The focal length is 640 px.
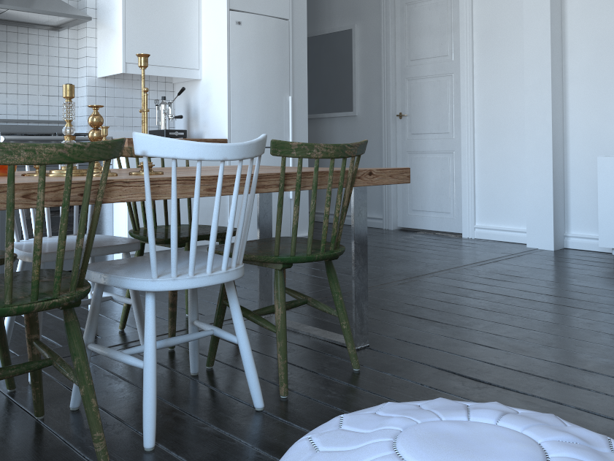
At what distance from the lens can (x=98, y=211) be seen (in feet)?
5.40

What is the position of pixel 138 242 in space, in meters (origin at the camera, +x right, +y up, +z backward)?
(-0.65, -0.04, -2.52)

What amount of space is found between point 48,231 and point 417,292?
1.96 m

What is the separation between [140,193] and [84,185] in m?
0.16

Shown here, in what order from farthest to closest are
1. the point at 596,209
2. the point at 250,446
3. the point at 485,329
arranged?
the point at 596,209 > the point at 485,329 > the point at 250,446

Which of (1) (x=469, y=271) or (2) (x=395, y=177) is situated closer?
(2) (x=395, y=177)

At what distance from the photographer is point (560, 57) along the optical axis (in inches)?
195

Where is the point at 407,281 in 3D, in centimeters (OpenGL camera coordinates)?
(60, -30, -392)

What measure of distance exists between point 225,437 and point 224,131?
300 cm

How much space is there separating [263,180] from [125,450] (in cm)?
85

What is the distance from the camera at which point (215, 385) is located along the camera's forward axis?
2261mm

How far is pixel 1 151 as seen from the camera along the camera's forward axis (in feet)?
4.59

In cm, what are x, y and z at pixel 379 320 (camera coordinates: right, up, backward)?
(33, -41, -307)

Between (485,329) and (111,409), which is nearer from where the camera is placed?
(111,409)

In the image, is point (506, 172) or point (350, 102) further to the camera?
point (350, 102)

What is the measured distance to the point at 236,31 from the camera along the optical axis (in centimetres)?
450

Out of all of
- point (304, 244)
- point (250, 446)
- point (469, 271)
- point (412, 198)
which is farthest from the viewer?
point (412, 198)

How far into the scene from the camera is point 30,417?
2.01 meters

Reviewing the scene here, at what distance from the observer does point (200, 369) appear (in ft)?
7.94

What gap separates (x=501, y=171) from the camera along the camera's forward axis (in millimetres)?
5492

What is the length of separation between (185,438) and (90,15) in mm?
3559

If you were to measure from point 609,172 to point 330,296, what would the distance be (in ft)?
7.14

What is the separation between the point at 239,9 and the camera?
4504mm
